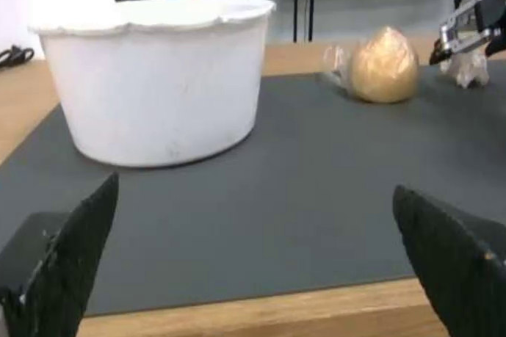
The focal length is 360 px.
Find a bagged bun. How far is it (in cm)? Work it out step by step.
Pixel: (385, 63)
Edge pixels: (349, 64), (418, 64)
Apparent size = 418 − 349 = 69 px
True size ≈ 7.5 cm
Distance from the camera = focal length × true size / apparent size = 360 × 7.5 / 69 = 39.1 cm
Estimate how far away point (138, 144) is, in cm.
28.8
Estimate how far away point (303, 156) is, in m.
0.310
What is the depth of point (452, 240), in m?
0.095
